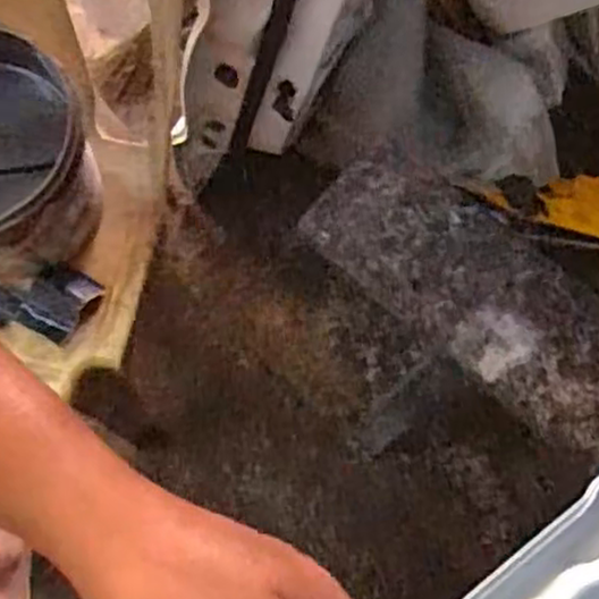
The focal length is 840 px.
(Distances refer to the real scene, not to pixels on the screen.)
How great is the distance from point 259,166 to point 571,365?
0.666 meters

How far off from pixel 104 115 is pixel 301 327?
0.524m

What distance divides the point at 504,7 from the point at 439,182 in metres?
0.473

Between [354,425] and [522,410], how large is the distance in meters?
0.461

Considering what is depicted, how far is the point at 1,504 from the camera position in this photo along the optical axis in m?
0.309

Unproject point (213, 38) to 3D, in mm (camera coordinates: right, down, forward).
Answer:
(-106, -322, 1008)

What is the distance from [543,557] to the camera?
12.99 inches

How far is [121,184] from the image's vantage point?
103.3 centimetres

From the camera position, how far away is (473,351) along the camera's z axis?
1014 mm

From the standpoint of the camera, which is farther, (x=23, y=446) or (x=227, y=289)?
(x=227, y=289)

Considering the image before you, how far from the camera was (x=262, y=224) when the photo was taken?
1440 millimetres

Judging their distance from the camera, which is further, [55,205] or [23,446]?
[55,205]

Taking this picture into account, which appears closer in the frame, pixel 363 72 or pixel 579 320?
pixel 579 320

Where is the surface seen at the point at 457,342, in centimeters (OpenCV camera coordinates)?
(19.4, 5.1, 103.7)

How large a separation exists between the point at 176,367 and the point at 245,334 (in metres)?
0.128

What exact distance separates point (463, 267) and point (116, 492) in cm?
78.2

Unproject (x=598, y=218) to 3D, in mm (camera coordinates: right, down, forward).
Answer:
(499, -136, 1395)

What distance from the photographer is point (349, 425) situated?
4.646ft

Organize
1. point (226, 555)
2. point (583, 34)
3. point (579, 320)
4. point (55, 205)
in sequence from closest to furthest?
point (226, 555) < point (55, 205) < point (579, 320) < point (583, 34)

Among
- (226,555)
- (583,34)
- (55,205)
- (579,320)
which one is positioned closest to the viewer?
(226,555)

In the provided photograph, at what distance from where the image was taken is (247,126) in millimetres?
1219

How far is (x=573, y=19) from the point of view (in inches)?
52.79

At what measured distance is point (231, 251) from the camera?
1.440 m
